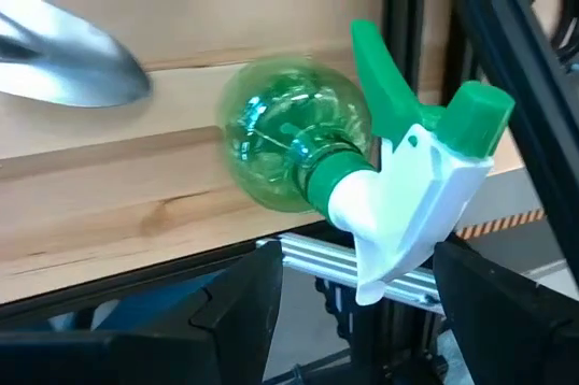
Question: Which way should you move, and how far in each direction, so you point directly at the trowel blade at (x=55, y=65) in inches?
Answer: left 6.1 in, then up 2.2 in

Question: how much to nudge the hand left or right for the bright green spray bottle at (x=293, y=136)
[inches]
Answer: left 1.3 in

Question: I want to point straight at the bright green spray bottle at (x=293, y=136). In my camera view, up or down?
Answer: up

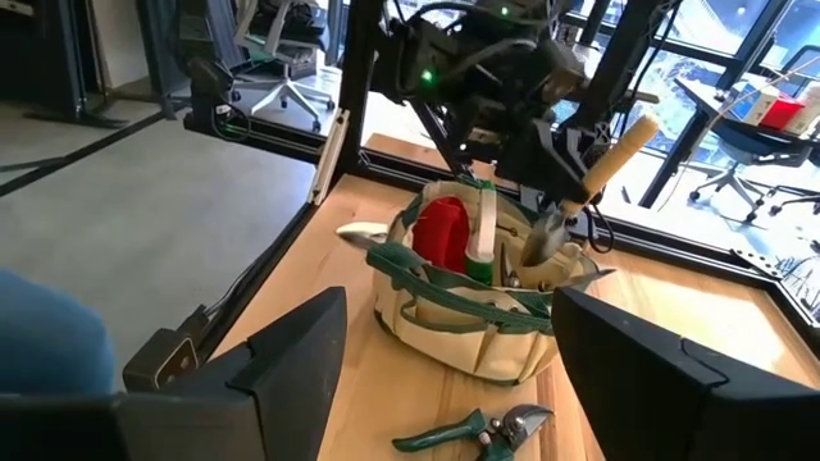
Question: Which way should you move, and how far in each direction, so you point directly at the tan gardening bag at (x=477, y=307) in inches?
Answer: right 1.4 in, then down 4.6 in

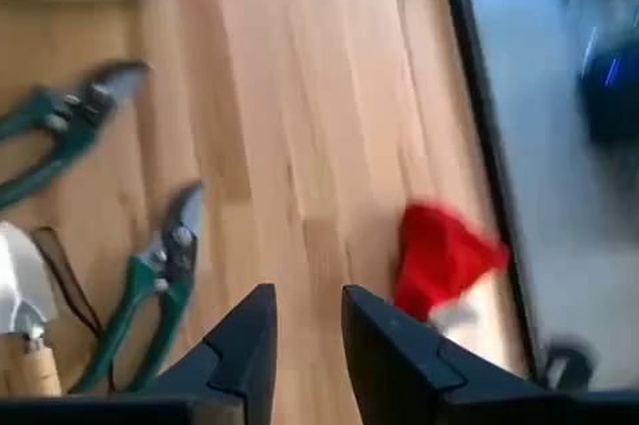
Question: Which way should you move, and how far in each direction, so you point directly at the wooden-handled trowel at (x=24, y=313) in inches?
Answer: left 6.5 in, then down 3.4 in

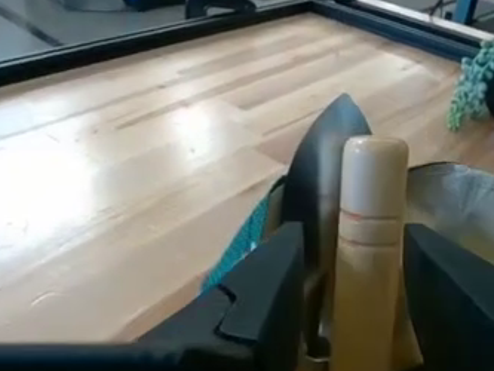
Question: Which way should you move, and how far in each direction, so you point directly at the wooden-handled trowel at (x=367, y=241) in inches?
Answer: right 0.1 in, then up 0.2 in

